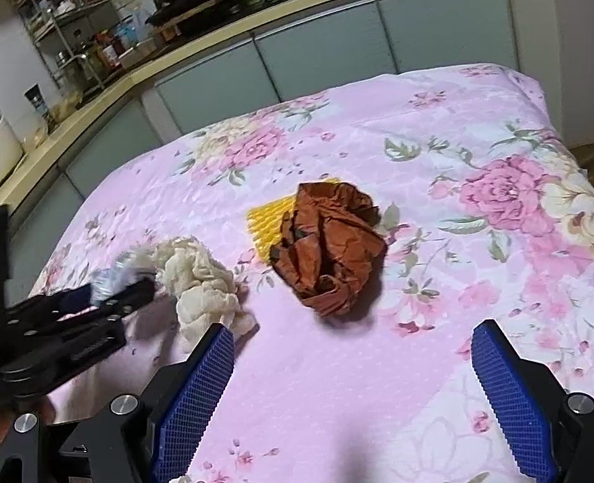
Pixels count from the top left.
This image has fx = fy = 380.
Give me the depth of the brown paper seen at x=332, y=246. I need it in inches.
9 inches
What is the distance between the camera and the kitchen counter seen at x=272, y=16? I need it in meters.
0.93 meters
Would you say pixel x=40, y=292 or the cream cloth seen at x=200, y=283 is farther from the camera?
Pixel x=40, y=292
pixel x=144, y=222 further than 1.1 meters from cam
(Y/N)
N
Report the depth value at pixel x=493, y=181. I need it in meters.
0.25 meters
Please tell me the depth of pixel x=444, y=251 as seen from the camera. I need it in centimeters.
22 centimeters
